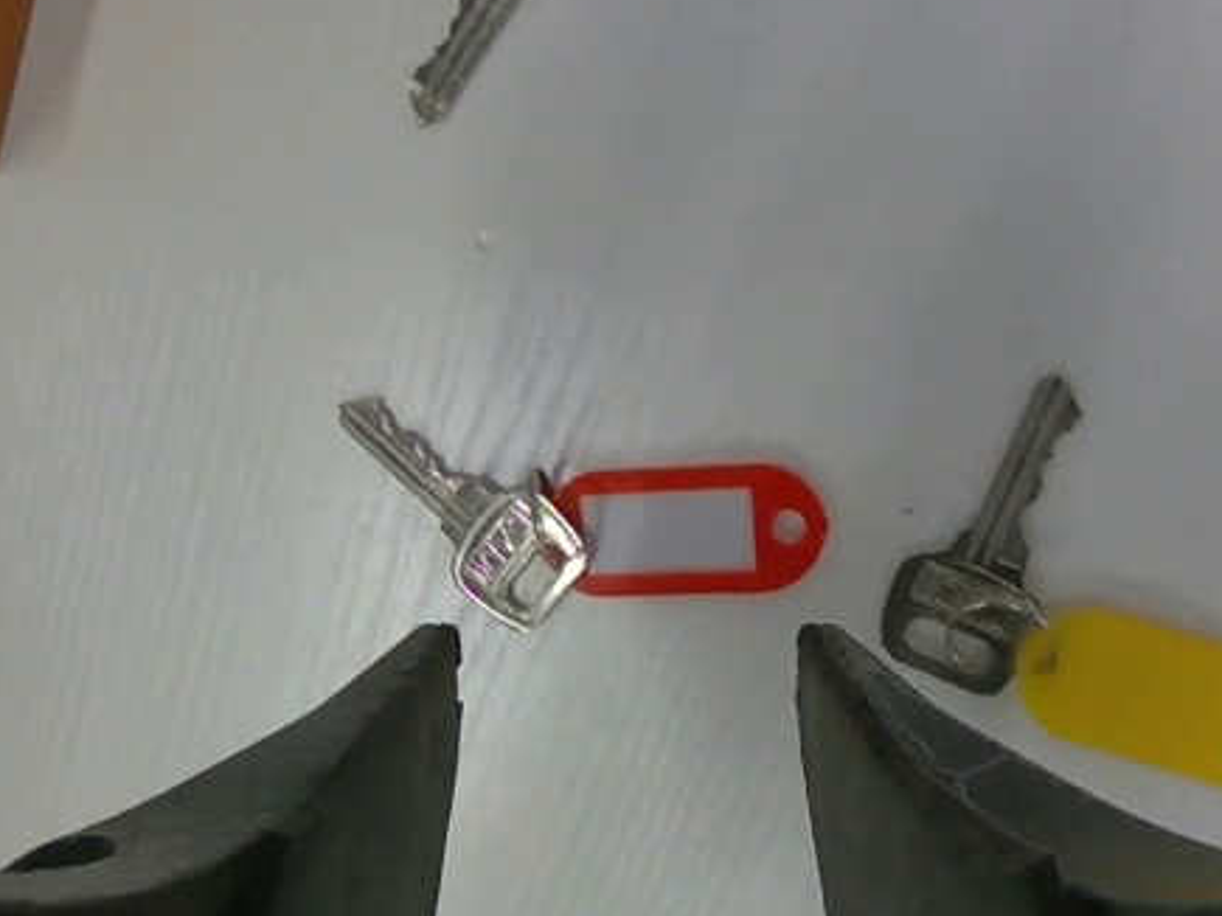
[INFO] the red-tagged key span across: 0.022m.
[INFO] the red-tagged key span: 0.042m.
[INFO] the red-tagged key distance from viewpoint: 0.189m.
